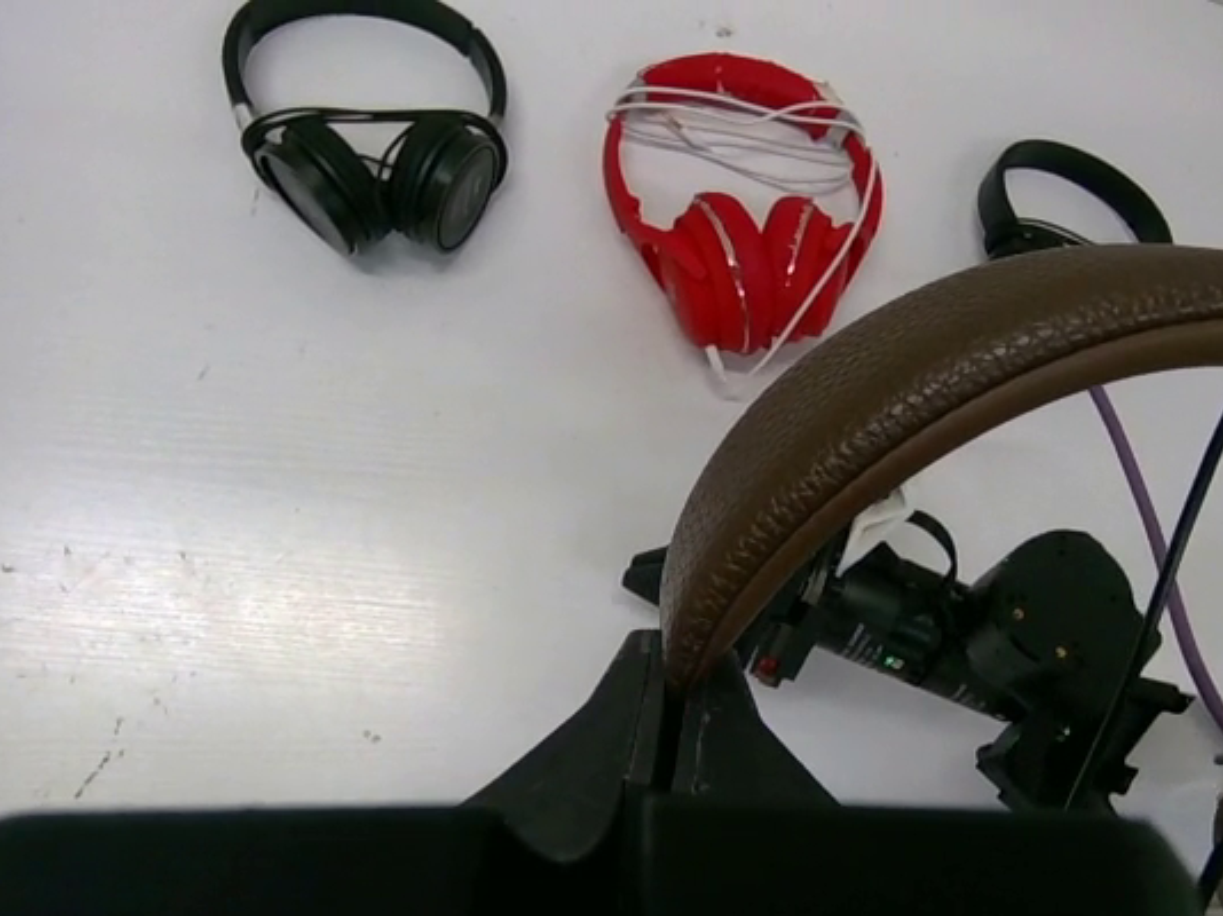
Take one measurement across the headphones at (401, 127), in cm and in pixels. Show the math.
True span ≈ 12.8 cm
Edges: (241, 127), (495, 127)
Apparent span = 495 - 241 = 254 px
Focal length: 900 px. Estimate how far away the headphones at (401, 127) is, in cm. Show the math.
Depth = focal length · true span / apparent span = 900 · 12.8 / 254 = 45.4 cm
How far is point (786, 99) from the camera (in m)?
0.58
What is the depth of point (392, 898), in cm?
3.3
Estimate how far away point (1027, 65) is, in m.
0.68
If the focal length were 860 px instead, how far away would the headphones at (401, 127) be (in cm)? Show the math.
Depth = focal length · true span / apparent span = 860 · 12.8 / 254 = 43.3 cm
